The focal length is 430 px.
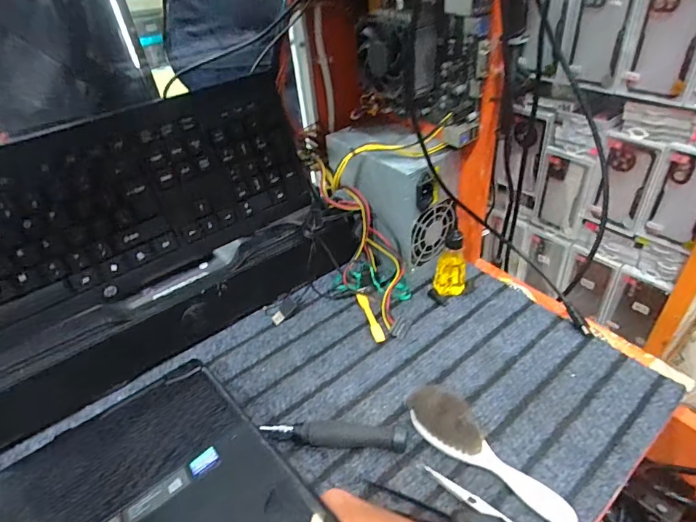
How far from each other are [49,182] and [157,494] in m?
0.26

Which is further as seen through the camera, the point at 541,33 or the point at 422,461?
the point at 541,33

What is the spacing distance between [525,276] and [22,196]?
1.04m

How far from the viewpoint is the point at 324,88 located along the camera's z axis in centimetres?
50.9

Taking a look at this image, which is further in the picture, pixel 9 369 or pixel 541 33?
pixel 541 33

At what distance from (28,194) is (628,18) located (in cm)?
84.0

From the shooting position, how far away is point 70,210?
0.38m

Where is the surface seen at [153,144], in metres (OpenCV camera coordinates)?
(-0.174, -0.105, 0.400)

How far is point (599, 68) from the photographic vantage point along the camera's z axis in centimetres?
73.8

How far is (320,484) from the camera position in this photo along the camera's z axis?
354 mm

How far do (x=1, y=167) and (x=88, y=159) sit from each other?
0.06 m

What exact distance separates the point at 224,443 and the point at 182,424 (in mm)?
59

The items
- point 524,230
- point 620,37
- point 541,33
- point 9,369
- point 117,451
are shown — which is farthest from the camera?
point 524,230

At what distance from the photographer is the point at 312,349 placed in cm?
46.3

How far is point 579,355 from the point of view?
423 mm

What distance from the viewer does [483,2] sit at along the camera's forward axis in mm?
358

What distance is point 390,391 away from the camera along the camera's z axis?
41.3 cm

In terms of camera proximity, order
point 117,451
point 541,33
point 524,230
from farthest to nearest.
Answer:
point 524,230
point 541,33
point 117,451

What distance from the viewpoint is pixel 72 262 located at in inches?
15.30

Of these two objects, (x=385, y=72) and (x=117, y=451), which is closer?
(x=117, y=451)

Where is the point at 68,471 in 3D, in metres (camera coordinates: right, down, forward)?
(-0.209, 0.158, 0.337)

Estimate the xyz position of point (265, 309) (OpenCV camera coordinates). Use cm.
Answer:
(-9.6, 5.7, 51.7)

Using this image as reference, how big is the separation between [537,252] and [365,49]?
792 millimetres
